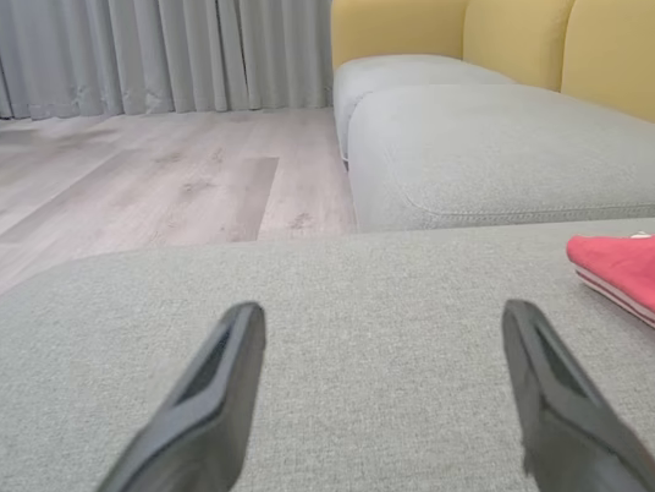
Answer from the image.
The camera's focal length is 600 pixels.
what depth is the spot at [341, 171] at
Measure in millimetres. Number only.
2269
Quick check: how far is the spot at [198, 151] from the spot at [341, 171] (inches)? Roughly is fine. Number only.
31
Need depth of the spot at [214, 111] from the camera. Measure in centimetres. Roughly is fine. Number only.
386
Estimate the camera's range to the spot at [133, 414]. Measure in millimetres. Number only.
293
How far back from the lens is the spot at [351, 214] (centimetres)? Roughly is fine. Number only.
178
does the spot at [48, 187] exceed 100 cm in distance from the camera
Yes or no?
yes
